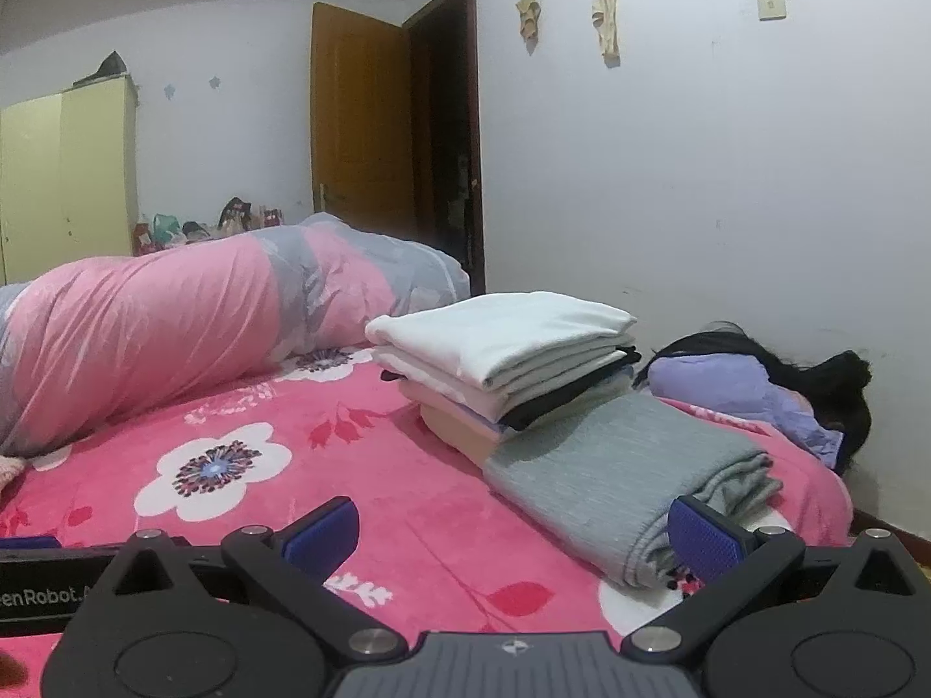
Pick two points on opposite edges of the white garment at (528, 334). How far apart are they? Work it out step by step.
Actual span ~ 27.0 cm
Endpoints: (415, 358), (629, 314)
Span in pixels = sqrt((629 - 415)**2 + (358 - 314)**2) = 218 px
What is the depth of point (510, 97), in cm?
177.3
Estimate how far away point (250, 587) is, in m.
0.07
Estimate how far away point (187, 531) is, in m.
0.45
